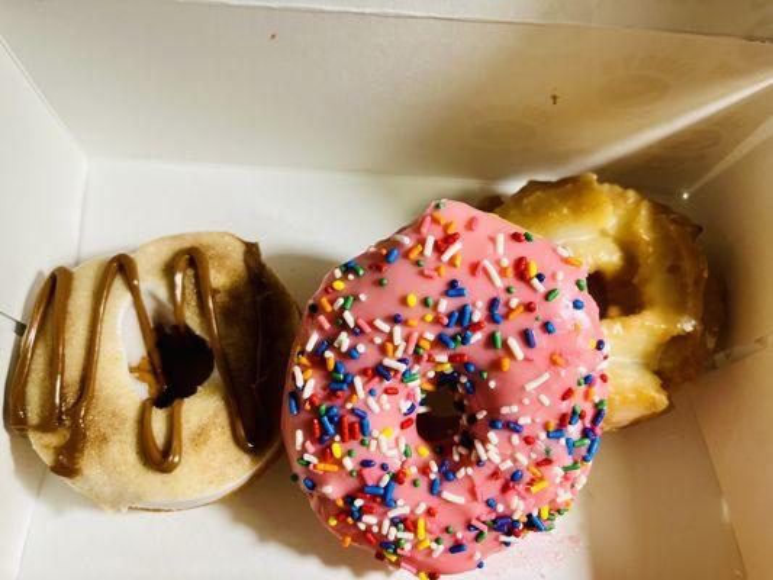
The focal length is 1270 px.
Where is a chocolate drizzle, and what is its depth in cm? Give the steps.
Location: (87, 383)
Opposite edges: (18, 366), (258, 366)
Span in the image = 258 - 18 = 240 px
Physical span ~ 6.7 cm
Depth = focal length * physical span / span in the image = 1270 * 6.7 / 240 = 35.5 cm
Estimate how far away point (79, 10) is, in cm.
35.3
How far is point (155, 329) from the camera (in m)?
0.373
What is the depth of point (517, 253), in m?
0.338
